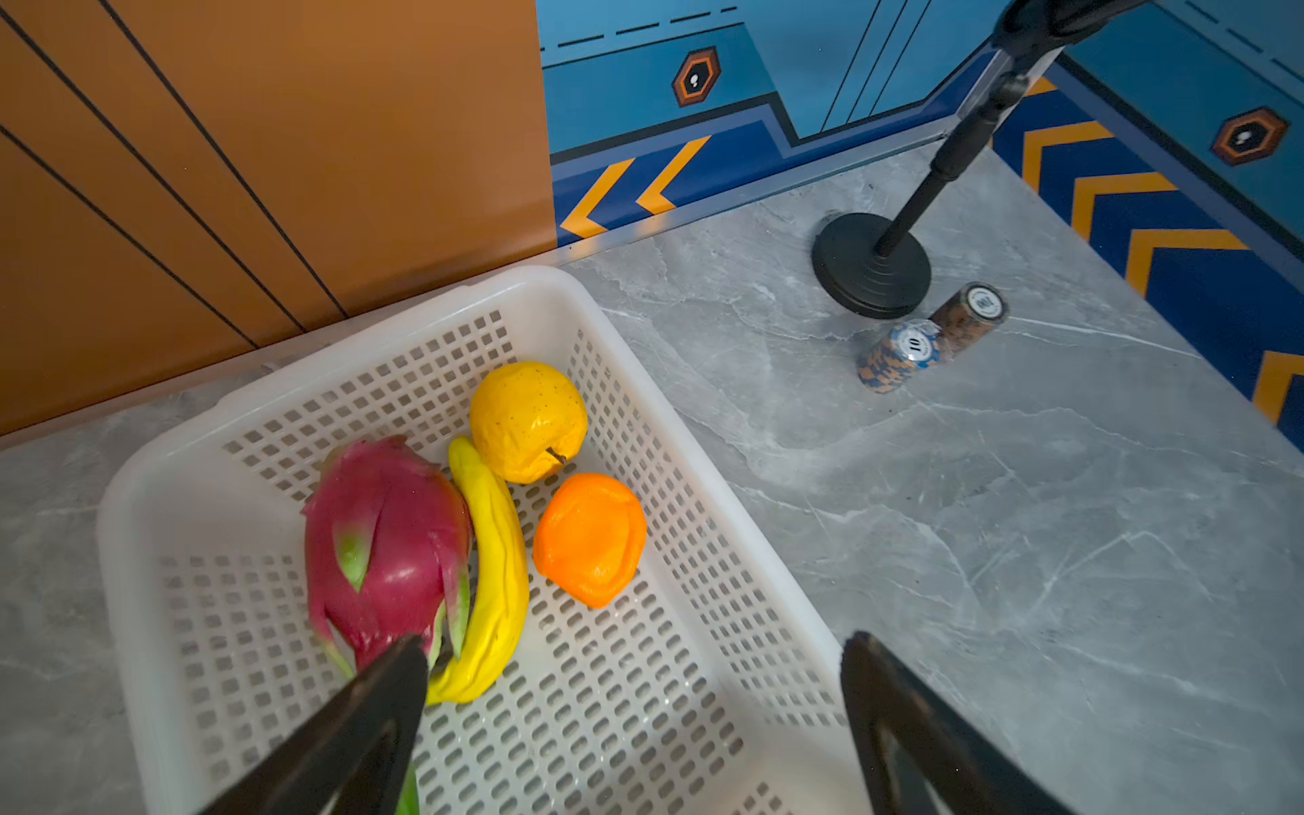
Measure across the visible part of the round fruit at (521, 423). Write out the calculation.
Real size ≈ 7.1 cm
Endpoints: (481, 454), (574, 384)
Size in pixels = √((574 − 481)² + (454 − 384)²) = 116 px
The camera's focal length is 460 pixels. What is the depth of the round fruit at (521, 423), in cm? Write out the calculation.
Distance from the camera = focal length × real size / size in pixels = 460 × 7.1 / 116 = 28.2 cm
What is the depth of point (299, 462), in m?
0.275
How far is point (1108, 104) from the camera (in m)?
0.506
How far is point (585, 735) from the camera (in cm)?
27.8
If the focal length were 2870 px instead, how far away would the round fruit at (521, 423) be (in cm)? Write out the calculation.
Distance from the camera = focal length × real size / size in pixels = 2870 × 7.1 / 116 = 175.7 cm
